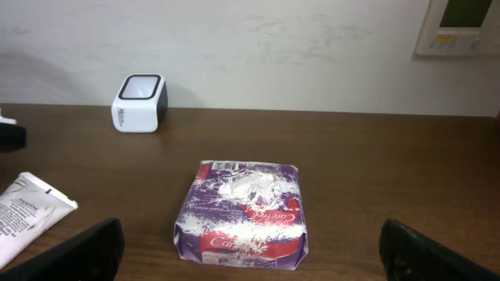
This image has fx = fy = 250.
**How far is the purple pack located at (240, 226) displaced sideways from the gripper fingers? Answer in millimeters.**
8 left

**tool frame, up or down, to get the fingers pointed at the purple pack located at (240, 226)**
down

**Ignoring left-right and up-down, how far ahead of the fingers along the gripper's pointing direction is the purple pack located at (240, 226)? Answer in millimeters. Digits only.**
113

